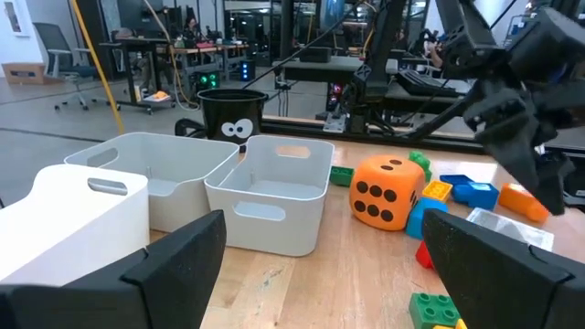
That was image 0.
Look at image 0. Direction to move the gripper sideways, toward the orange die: right.
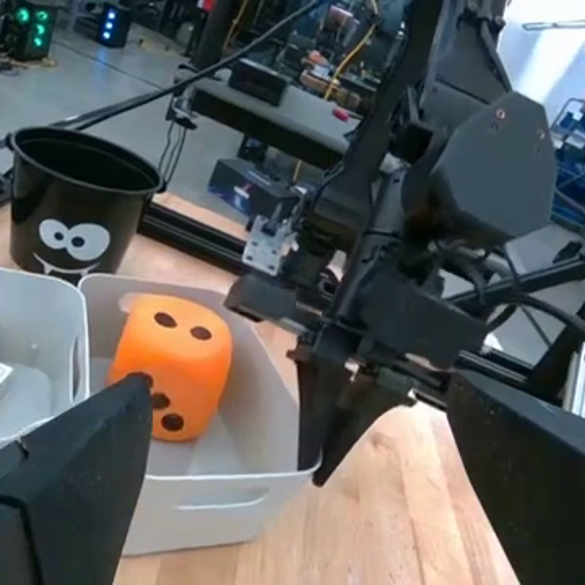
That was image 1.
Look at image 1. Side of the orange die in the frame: left.
